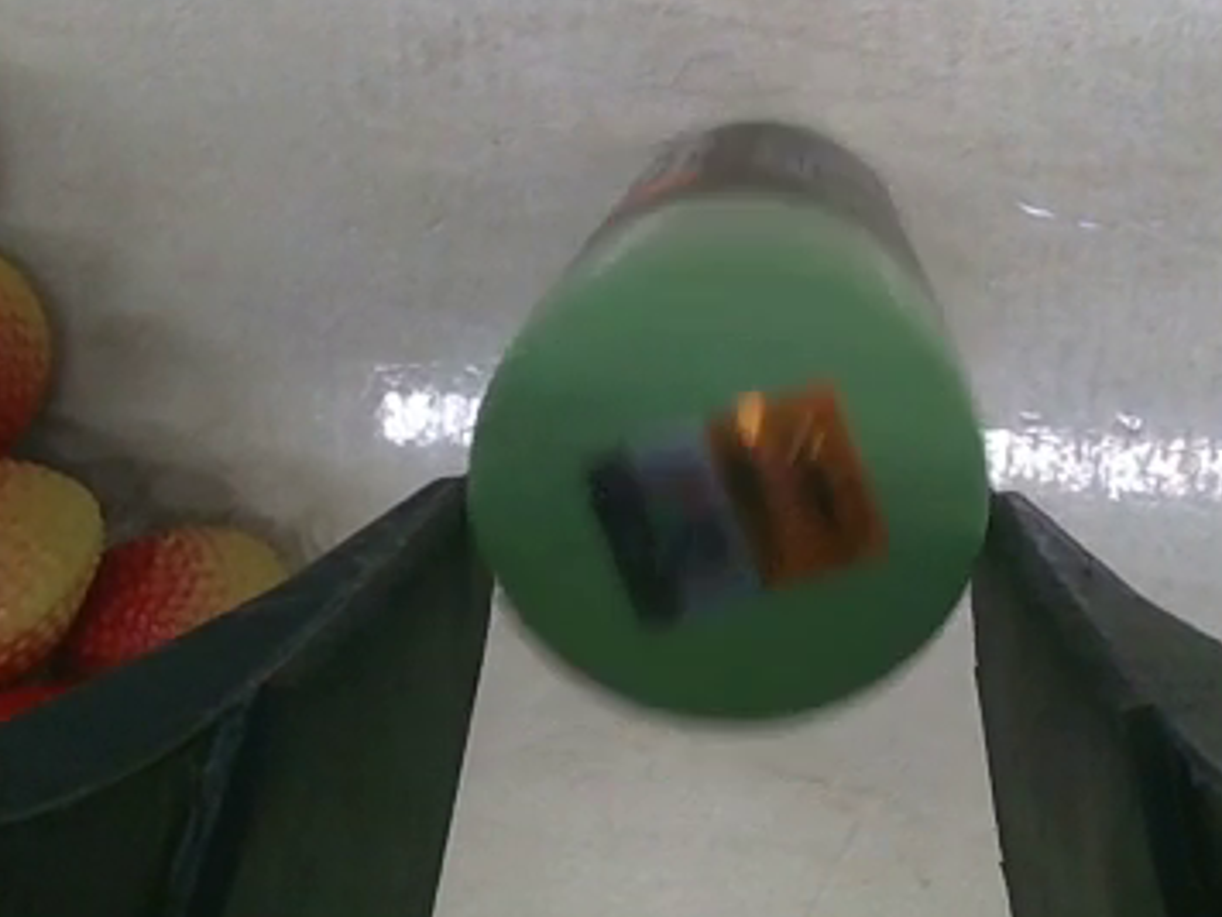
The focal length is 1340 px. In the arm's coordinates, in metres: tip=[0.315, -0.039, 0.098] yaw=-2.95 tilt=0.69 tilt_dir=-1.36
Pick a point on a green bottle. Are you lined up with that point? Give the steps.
Green bottle: at (729, 496)
Where the gripper would land, going straight down: (727, 513)
Error right in the picture ≈ 0.002 m
Error up in the picture ≈ 0.010 m
Picture right, in the arm's axes = (cos(yaw), sin(yaw)) = (cos(-2.95), sin(-2.95)) = (-0.982, -0.190)
Picture up, in the arm's axes = (-sin(yaw), cos(yaw)) = (0.190, -0.982)
Move = error right × picture right + error up × picture up = 0.002 × (-0.982, -0.190) + 0.010 × (0.190, -0.982) = (0.000, -0.010) m
New position = tip + move = (0.315, -0.039) + (0.000, -0.010) = (0.315, -0.049) m
Distance to move = √(0.000² + (-0.010)²) = 0.010 m
Lined up (within 0.02 m)? 0.010 < 0.02, so yes
